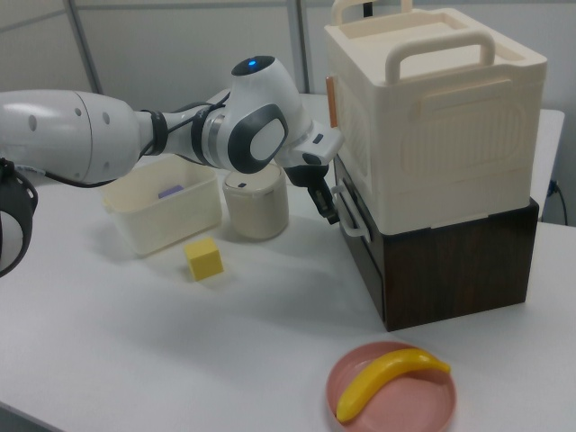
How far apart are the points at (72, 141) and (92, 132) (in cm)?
2.5
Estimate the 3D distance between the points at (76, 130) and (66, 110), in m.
0.024
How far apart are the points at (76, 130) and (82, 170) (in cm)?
4.7
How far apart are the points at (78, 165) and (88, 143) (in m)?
0.027
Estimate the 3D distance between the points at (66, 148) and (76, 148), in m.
0.012
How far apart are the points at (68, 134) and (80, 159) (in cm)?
3.1
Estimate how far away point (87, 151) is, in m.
0.610
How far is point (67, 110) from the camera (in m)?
0.598
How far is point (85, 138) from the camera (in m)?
0.605
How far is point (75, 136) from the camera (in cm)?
59.7
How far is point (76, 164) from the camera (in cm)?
60.9
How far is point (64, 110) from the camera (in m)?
0.595
